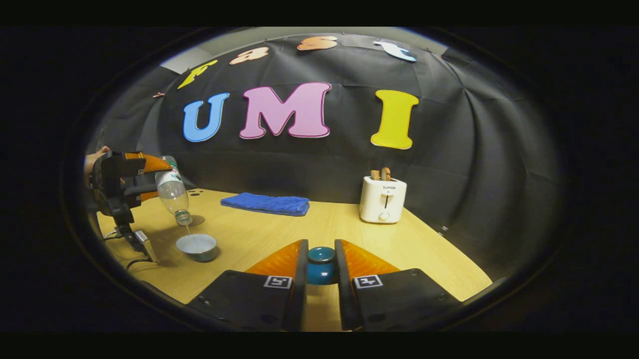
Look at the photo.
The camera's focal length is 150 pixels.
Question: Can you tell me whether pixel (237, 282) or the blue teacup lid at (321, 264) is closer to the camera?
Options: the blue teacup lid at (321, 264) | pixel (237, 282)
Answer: pixel (237, 282)

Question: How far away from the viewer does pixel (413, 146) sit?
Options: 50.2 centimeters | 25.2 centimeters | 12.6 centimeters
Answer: 50.2 centimeters

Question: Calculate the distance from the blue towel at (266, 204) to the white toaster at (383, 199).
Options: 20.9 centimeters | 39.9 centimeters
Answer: 39.9 centimeters

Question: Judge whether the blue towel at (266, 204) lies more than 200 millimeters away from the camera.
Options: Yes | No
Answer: Yes

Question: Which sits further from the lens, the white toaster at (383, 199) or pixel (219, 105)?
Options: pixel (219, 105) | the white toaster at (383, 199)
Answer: pixel (219, 105)

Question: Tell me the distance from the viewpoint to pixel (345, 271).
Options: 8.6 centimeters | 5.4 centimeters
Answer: 8.6 centimeters

